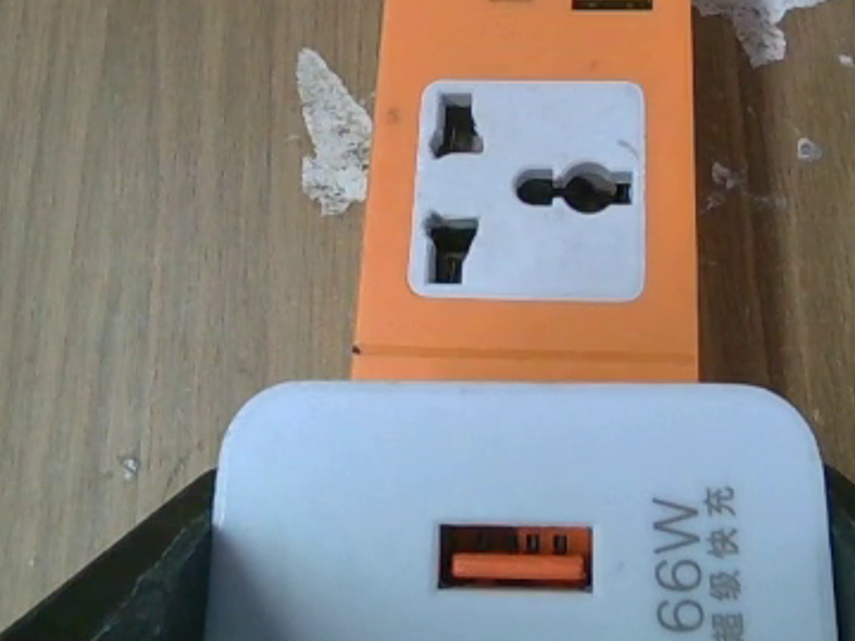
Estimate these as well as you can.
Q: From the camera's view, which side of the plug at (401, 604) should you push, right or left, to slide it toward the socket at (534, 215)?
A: left
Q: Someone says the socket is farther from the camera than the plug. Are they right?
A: yes
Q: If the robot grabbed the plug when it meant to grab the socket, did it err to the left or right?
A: left
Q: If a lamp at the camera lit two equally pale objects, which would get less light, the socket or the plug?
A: the socket
